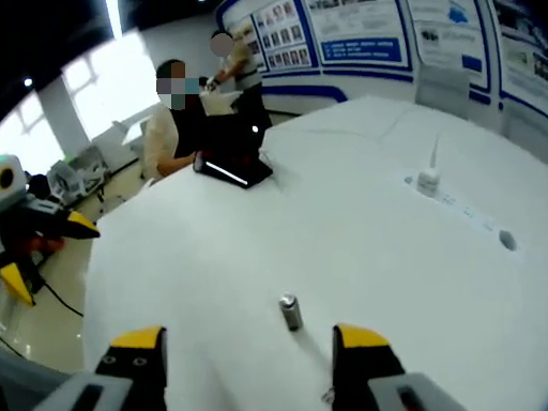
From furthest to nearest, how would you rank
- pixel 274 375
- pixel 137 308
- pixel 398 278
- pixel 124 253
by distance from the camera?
pixel 124 253, pixel 137 308, pixel 398 278, pixel 274 375

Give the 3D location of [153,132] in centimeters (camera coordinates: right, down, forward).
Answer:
(-52.9, -34.2, 86.8)

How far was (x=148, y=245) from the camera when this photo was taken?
34.9cm

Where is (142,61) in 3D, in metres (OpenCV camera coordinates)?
(-2.208, -2.641, 2.879)

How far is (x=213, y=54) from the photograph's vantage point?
351.4cm

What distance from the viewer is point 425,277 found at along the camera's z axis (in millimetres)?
202

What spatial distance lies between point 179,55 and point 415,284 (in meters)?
4.549

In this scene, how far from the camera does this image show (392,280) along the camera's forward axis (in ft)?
0.697

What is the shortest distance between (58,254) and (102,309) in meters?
3.107

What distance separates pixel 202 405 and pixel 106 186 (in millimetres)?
4080

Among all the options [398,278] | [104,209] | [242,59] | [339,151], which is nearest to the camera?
[398,278]

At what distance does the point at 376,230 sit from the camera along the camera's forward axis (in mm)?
275

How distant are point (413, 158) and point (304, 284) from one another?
35.6 cm

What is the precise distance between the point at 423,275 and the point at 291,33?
307.8 cm

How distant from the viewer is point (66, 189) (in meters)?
2.199

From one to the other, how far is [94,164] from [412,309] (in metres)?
3.035

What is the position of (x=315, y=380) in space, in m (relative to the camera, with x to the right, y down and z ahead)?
(0.041, 0.150, 0.150)

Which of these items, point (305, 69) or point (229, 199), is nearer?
point (229, 199)

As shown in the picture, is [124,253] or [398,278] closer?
[398,278]

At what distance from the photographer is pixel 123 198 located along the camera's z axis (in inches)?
94.24

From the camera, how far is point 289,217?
1.088 ft

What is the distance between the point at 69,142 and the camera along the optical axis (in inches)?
103.00

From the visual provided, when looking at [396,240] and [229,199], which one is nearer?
[396,240]
